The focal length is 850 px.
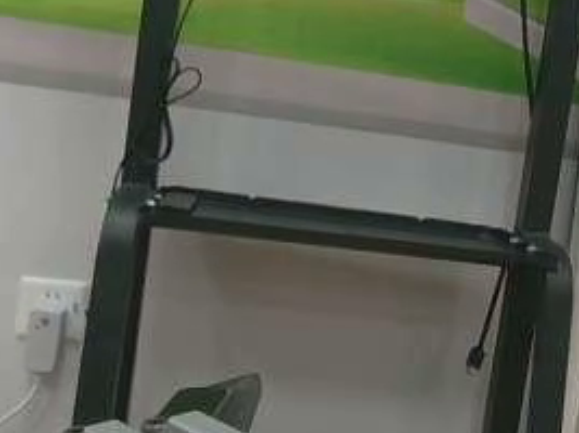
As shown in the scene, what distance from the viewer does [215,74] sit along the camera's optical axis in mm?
1179

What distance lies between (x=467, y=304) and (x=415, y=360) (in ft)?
0.375

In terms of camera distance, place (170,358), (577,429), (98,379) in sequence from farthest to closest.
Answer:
1. (170,358)
2. (577,429)
3. (98,379)

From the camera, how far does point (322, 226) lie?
0.948m

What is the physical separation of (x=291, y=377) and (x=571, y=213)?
1.561 feet

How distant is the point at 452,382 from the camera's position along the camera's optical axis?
1.270 metres

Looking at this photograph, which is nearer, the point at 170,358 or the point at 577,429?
the point at 577,429

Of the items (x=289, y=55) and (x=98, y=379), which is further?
(x=289, y=55)

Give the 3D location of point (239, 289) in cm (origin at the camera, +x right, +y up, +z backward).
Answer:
(-6.7, -10.3, -122.6)

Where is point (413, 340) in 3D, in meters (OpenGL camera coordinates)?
(0.184, -0.186, -1.257)

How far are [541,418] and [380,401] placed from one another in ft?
1.101

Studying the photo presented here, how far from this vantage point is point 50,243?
119.6 centimetres

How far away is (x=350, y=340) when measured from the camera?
49.19 inches

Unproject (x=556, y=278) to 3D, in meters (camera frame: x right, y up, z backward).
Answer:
(0.322, -0.076, -0.998)

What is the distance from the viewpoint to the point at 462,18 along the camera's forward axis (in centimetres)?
119.1

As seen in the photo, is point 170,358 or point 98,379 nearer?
point 98,379

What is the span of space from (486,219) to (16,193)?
0.649 m

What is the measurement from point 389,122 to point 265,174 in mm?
189

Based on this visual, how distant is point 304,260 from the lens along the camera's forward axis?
122.1 centimetres

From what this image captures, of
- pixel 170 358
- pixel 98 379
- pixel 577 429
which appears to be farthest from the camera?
pixel 170 358

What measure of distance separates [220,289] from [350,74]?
0.352 m

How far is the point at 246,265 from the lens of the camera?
122.1 centimetres

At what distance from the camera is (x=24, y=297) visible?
47.18 inches
